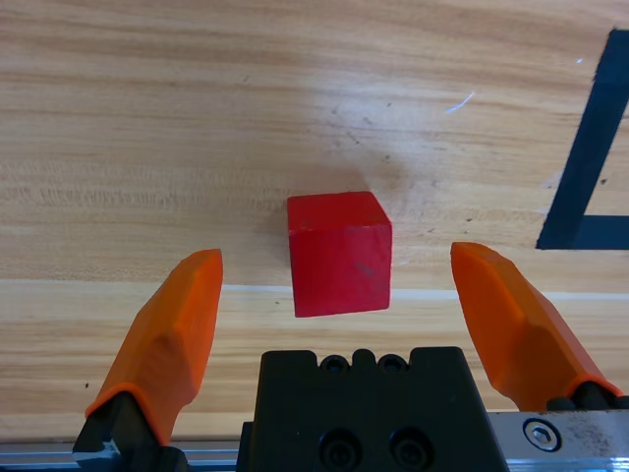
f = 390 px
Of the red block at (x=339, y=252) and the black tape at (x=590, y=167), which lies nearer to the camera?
The red block.
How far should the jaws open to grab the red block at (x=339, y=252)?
Approximately 4.0 centimeters.
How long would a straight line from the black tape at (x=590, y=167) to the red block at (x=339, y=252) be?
Approximately 13.7 centimeters.
